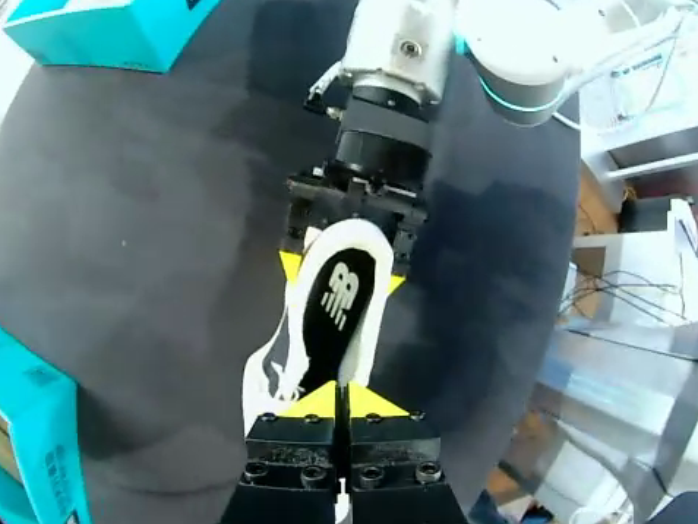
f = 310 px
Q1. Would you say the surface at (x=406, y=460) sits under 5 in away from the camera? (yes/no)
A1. Yes.

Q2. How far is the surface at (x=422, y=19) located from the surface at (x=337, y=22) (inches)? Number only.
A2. 8.0

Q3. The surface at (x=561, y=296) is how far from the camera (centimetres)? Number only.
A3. 41.1

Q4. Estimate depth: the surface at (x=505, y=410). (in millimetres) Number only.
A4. 390

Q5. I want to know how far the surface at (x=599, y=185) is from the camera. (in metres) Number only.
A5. 1.379

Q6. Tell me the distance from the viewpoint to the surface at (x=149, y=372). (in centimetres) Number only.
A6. 28.7

